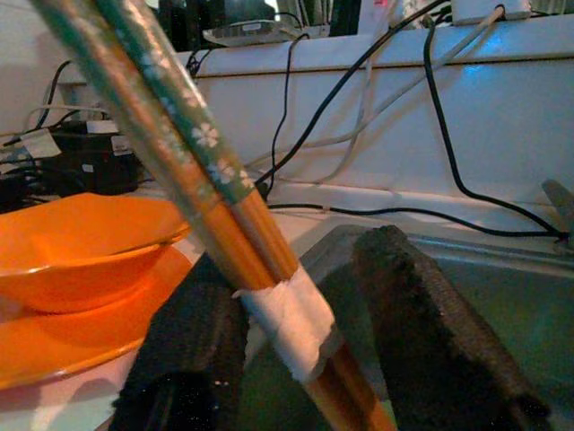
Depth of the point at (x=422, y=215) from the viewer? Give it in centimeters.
46.6
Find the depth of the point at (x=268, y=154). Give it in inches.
21.2
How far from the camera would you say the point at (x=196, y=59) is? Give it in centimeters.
55.2
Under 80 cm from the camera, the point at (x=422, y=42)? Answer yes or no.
yes
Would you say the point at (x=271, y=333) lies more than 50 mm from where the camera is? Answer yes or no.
yes
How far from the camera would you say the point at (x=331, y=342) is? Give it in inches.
3.4
